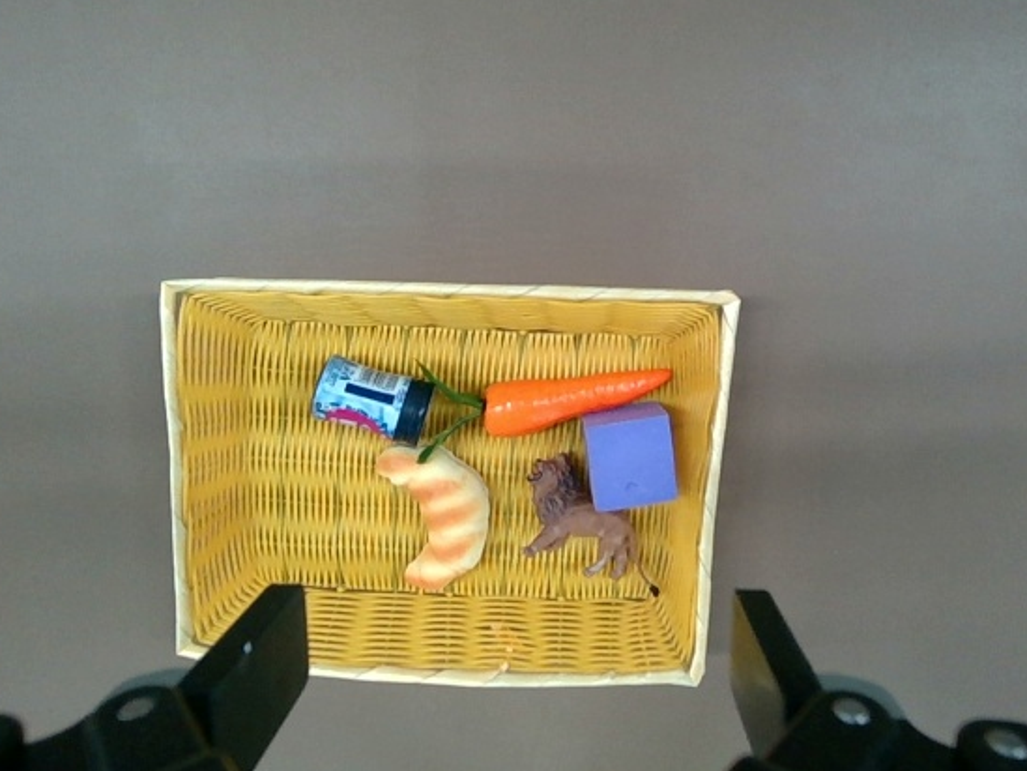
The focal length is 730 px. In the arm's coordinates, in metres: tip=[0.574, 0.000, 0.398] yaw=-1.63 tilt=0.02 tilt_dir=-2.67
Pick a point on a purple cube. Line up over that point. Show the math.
Purple cube: pixel (631, 450)
Going straight down, the gripper lands at: (551, 353)
Gap right in the picture ≈ 0.056 m
Gap up in the picture ≈ -0.061 m
Picture right, in the arm's axes = (cos(yaw), sin(yaw)) = (cos(-1.63), sin(-1.63)) = (-0.059, -0.998)
Picture up, in the arm's axes = (-sin(yaw), cos(yaw)) = (0.998, -0.059)
Move = gap right × picture right + gap up × picture up = 0.056 × (-0.059, -0.998) + (-0.061) × (0.998, -0.059) = (-0.064, -0.052) m
Goal = tip + move = (0.574, 0.000) + (-0.064, -0.052) = (0.510, -0.052) m
Length of the move = √((-0.064)² + (-0.052)²) = 0.082 m
Already lined up (within 0.02 m)? 0.082 ≥ 0.02, so no
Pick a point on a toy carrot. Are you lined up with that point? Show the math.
Toy carrot: pixel (519, 405)
Going straight down, the gripper lands at: (551, 353)
Gap right in the picture ≈ -0.023 m
Gap up in the picture ≈ -0.033 m
Picture right, in the arm's axes = (cos(yaw), sin(yaw)) = (cos(-1.63), sin(-1.63)) = (-0.059, -0.998)
Picture up, in the arm's axes = (-sin(yaw), cos(yaw)) = (0.998, -0.059)
Move = gap right × picture right + gap up × picture up = -0.023 × (-0.059, -0.998) + (-0.033) × (0.998, -0.059) = (-0.032, 0.025) m
Goal = tip + move = (0.574, 0.000) + (-0.032, 0.025) = (0.542, 0.025) m
Length of the move = √((-0.032)² + 0.025²) = 0.041 m
Lined up (within 0.02 m)? 0.041 ≥ 0.02, so no
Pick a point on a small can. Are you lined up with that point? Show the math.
Small can: pixel (380, 403)
Going straight down, the gripper lands at: (551, 353)
Gap right in the picture ≈ -0.120 m
Gap up in the picture ≈ -0.028 m
Picture right, in the arm's axes = (cos(yaw), sin(yaw)) = (cos(-1.63), sin(-1.63)) = (-0.059, -0.998)
Picture up, in the arm's axes = (-sin(yaw), cos(yaw)) = (0.998, -0.059)
Move = gap right × picture right + gap up × picture up = -0.120 × (-0.059, -0.998) + (-0.028) × (0.998, -0.059) = (-0.021, 0.121) m
Goal = tip + move = (0.574, 0.000) + (-0.021, 0.121) = (0.553, 0.121) m
Length of the move = √((-0.021)² + 0.121²) = 0.123 m
Lined up (within 0.02 m)? 0.123 ≥ 0.02, so no
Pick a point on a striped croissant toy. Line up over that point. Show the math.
Striped croissant toy: pixel (448, 489)
Going straight down, the gripper lands at: (551, 353)
Gap right in the picture ≈ -0.076 m
Gap up in the picture ≈ -0.096 m
Picture right, in the arm's axes = (cos(yaw), sin(yaw)) = (cos(-1.63), sin(-1.63)) = (-0.059, -0.998)
Picture up, in the arm's axes = (-sin(yaw), cos(yaw)) = (0.998, -0.059)
Move = gap right × picture right + gap up × picture up = -0.076 × (-0.059, -0.998) + (-0.096) × (0.998, -0.059) = (-0.091, 0.082) m
Goal = tip + move = (0.574, 0.000) + (-0.091, 0.082) = (0.483, 0.082) m
Length of the move = √((-0.091)² + 0.082²) = 0.122 m
Already lined up (within 0.02 m)? 0.122 ≥ 0.02, so no
